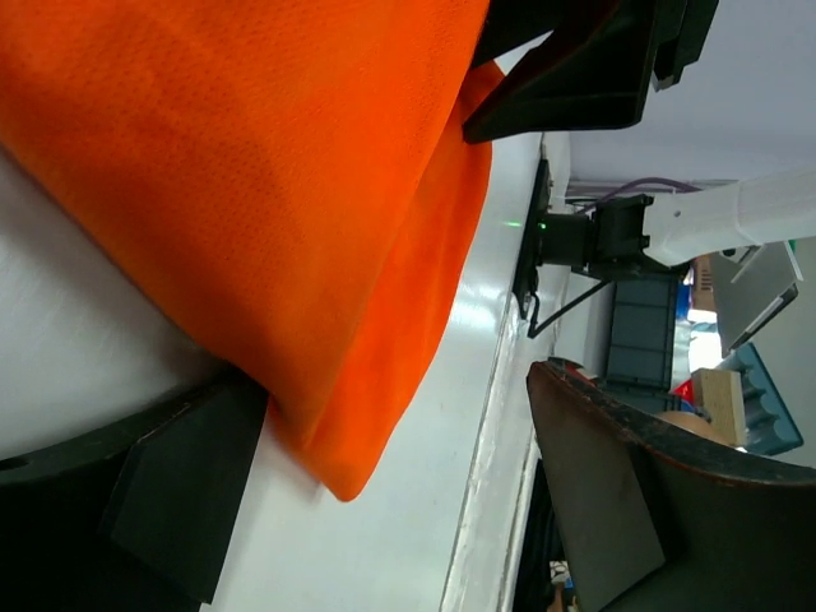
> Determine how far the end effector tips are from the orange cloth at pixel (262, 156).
7.7 cm
